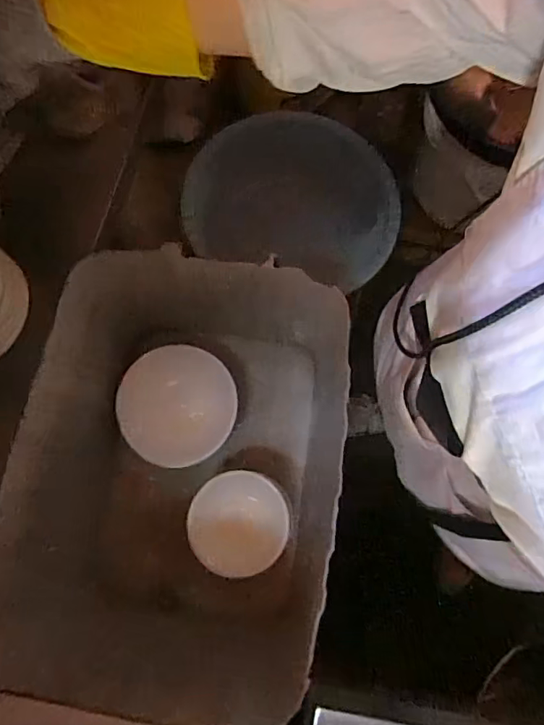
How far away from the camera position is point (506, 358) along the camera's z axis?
9.82 inches

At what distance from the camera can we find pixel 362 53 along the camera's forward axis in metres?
0.266

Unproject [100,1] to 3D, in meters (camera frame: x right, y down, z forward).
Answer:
(-0.106, -0.225, 0.304)

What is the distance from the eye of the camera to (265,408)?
94.7 centimetres

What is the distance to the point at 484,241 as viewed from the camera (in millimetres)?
270

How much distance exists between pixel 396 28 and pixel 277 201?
2.296ft

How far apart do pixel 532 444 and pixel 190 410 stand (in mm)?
662

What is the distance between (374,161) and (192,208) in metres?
0.355

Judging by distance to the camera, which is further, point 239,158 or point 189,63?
point 239,158

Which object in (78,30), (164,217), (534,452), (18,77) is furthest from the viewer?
(164,217)

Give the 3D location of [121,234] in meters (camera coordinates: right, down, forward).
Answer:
(-0.251, -0.214, 0.831)

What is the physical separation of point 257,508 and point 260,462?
4.76 inches

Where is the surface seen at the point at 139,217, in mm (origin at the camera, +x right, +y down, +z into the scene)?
(-221, -243, 834)

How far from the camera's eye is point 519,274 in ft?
0.763

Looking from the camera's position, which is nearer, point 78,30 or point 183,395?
point 78,30

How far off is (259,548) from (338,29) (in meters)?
0.697

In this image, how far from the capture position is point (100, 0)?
30.3cm

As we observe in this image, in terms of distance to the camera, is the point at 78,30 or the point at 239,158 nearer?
the point at 78,30

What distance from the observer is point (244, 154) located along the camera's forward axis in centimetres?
89.2

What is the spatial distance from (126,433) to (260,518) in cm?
26.0

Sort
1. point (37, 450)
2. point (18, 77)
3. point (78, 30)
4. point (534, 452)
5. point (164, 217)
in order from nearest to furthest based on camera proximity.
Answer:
point (534, 452), point (78, 30), point (18, 77), point (37, 450), point (164, 217)

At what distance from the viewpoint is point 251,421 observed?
933 millimetres

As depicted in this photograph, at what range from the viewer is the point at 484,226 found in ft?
0.897
